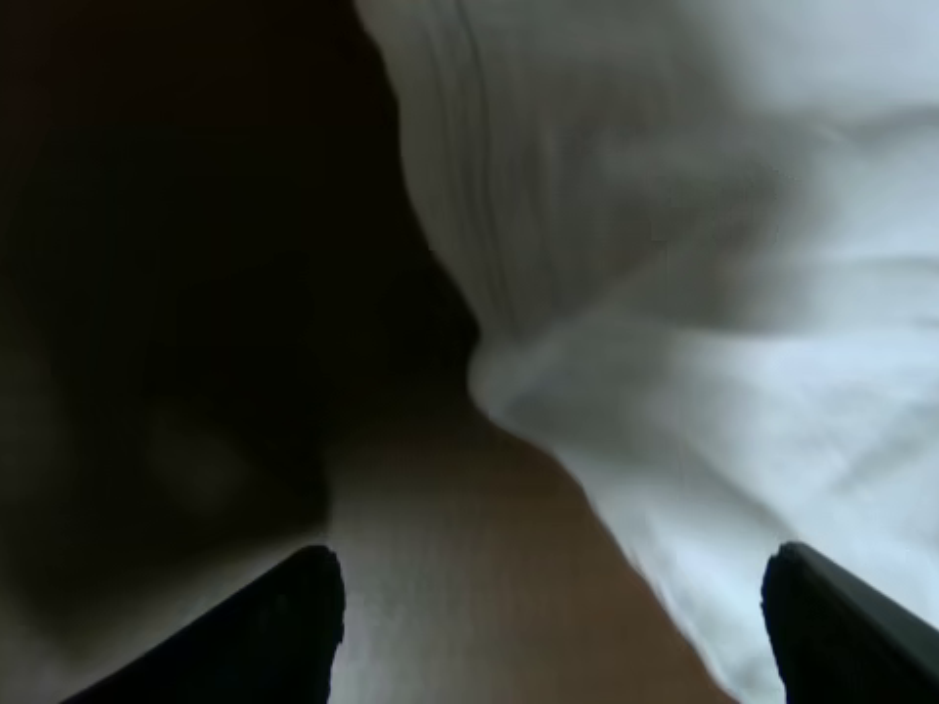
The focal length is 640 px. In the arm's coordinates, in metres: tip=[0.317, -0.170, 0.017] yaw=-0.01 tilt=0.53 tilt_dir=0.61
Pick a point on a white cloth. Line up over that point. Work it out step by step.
White cloth: pixel (826, 294)
Spot straight below the gripper: (490, 512)
Error right in the picture ≈ 0.078 m
Error up in the picture ≈ 0.040 m
Picture right, in the arm's axes = (cos(yaw), sin(yaw)) = (cos(-0.01), sin(-0.01)) = (1.000, -0.010)
Picture up, in the arm's axes = (-sin(yaw), cos(yaw)) = (0.010, 1.000)
Move = error right * picture right + error up * picture up = 0.078 * (1.000, -0.010) + 0.040 * (0.010, 1.000) = (0.078, 0.039) m
Target = tip + move = (0.317, -0.170) + (0.078, 0.039) = (0.395, -0.131) m
Length of the move = sqrt(0.078^2 + 0.039^2) = 0.087 m
Lined up to begin with (within 0.02 m)? 0.087 >= 0.02, so no
